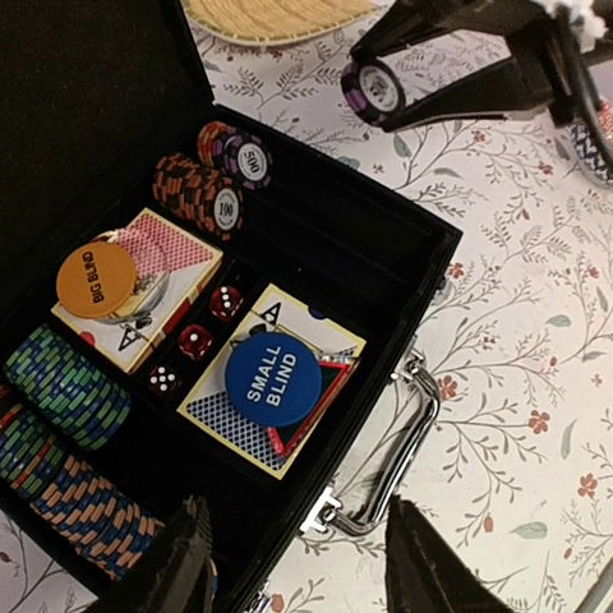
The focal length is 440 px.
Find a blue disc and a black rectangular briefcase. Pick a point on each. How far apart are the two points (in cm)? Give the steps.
Blue disc: at (271, 373), depth ≈ 21.4 cm
Black rectangular briefcase: at (38, 109), depth ≈ 20.4 cm
Offset in the image plane ≈ 19.9 cm
Depth offset = 21.4 - 20.4 = 1.0 cm
Total distance = √(offset in the image plane² + depth offset²) = √(19.9² + 1.0²) = 19.9 cm
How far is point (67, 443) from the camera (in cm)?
19.9
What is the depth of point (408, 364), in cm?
23.8
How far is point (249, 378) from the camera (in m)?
0.211
